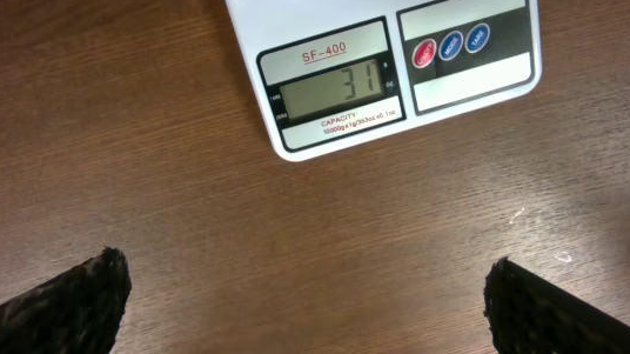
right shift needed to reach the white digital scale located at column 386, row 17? yes
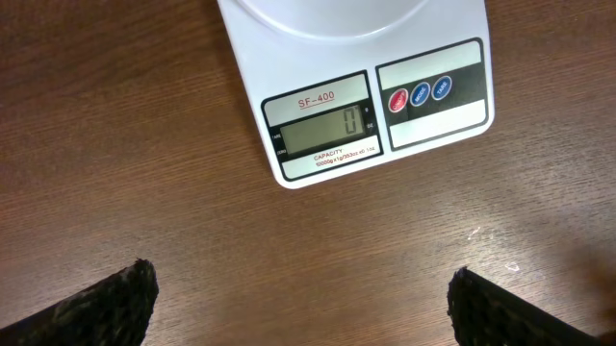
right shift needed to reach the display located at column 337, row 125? yes
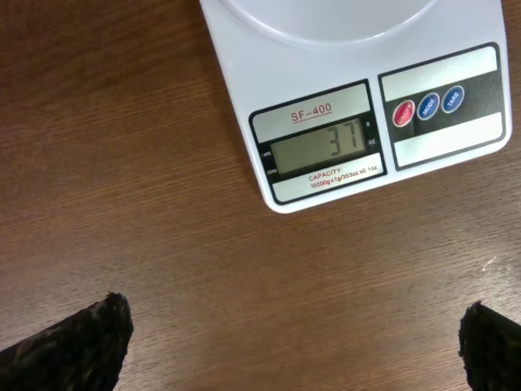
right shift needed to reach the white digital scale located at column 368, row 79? yes
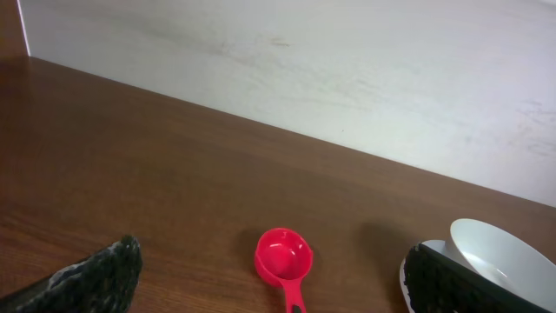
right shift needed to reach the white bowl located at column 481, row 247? yes
